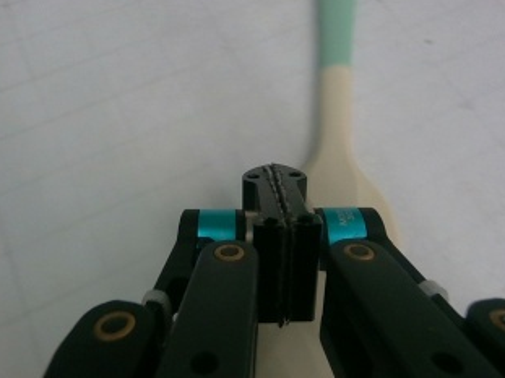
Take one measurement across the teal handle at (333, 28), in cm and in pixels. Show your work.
Physical size ≈ 1.3 cm
Opposite edges: (320, 28), (353, 28)
Size in the image = 353 - 320 = 33 px
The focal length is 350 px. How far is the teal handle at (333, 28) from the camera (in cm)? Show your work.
Distance = focal length × physical size / size in the image = 350 × 1.3 / 33 = 13.8 cm
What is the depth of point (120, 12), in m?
0.140
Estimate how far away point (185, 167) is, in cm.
11.7
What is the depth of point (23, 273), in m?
0.103
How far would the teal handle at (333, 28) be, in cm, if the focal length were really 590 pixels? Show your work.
Distance = focal length × physical size / size in the image = 590 × 1.3 / 33 = 23.2 cm
